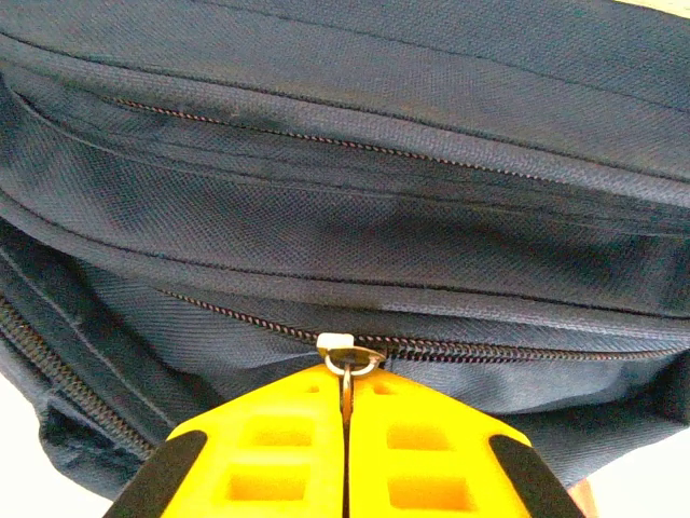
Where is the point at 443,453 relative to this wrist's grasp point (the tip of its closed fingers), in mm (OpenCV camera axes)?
(13, -2, -36)

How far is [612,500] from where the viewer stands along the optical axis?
233mm

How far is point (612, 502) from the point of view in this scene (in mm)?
233

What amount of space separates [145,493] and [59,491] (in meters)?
0.150

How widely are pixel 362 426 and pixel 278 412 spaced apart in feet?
0.049

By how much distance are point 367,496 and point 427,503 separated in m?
0.013

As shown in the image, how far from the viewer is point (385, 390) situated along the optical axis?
0.080 meters

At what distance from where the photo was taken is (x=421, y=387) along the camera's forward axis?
0.081 meters

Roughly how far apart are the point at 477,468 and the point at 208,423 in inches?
1.61

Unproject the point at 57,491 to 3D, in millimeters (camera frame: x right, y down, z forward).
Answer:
(-109, 90, 160)

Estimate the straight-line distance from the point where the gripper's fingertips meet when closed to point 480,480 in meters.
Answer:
0.044

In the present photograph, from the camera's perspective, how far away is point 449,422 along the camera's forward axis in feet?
0.224

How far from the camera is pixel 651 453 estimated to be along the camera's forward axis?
0.802ft

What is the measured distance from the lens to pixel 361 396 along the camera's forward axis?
76mm

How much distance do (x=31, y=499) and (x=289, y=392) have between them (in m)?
0.149

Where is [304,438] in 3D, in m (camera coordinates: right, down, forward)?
(-0.007, 0.030, 0.071)

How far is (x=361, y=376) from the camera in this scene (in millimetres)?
83

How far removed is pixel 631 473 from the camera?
239 mm

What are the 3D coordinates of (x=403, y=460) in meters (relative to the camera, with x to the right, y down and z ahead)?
(0.008, 0.028, 0.058)
